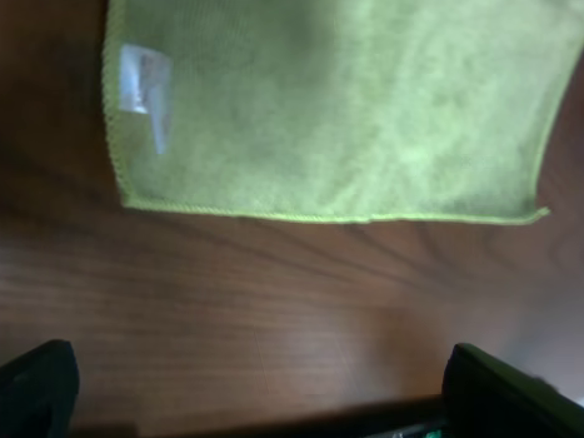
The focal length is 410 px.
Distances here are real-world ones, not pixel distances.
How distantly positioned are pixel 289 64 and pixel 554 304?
0.485 m

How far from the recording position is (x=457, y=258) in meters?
0.319

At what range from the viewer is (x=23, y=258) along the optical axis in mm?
134

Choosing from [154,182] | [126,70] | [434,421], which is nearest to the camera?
[126,70]

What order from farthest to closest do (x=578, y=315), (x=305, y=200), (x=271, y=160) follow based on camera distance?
1. (x=578, y=315)
2. (x=305, y=200)
3. (x=271, y=160)

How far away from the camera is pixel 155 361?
185 mm

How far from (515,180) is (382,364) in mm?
174

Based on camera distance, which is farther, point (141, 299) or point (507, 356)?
point (507, 356)

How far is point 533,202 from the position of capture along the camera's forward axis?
1.177ft

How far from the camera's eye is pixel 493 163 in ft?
0.975

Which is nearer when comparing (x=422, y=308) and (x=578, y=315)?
(x=422, y=308)

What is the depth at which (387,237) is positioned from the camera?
256 millimetres

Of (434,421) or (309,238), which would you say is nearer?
(309,238)

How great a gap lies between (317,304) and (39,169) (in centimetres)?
16.4

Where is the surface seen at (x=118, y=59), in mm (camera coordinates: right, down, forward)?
(-58, -53, 130)

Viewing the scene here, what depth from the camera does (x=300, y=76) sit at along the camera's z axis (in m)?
0.176

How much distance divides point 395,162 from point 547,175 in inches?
7.80

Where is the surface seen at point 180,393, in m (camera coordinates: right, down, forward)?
(-0.057, 0.089, 0.202)

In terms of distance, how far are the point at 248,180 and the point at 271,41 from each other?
2.27 inches

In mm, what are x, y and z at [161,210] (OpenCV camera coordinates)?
(-53, -3, 159)

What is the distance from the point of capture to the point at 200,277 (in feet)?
0.601

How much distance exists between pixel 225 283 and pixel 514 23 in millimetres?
227

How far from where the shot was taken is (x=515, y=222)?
355mm
